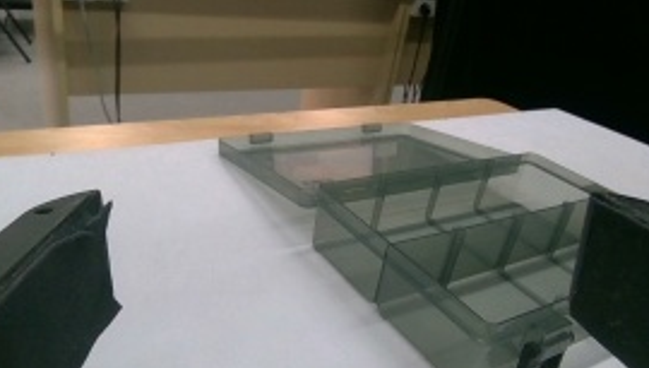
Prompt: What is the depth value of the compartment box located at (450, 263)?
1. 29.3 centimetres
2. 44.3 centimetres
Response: 1. 29.3 centimetres

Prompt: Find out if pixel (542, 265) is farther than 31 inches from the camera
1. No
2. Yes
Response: 1. No

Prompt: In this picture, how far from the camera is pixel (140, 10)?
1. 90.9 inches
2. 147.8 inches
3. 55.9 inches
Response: 3. 55.9 inches

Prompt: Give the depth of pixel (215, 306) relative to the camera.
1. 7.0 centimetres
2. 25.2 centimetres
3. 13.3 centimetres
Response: 2. 25.2 centimetres

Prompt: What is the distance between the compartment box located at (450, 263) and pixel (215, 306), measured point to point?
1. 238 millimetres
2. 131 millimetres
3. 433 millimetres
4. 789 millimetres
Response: 2. 131 millimetres

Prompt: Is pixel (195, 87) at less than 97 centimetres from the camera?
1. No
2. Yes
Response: 1. No

